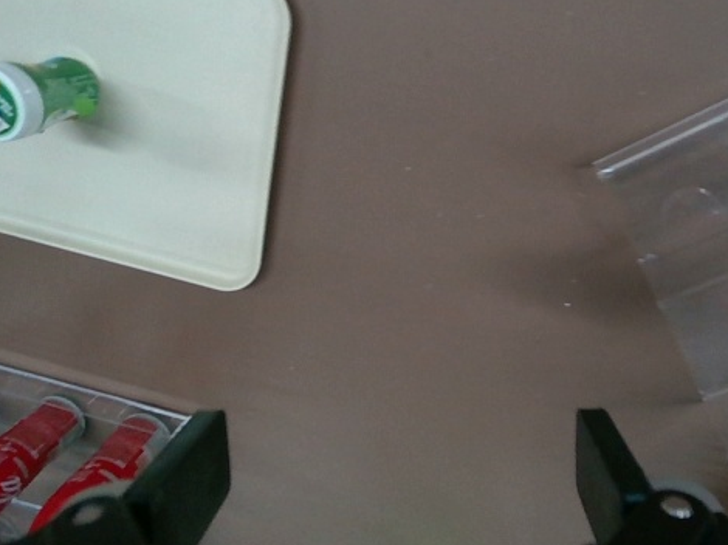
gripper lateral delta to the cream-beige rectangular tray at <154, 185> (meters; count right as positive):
-0.24
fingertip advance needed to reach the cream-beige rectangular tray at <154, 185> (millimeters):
360
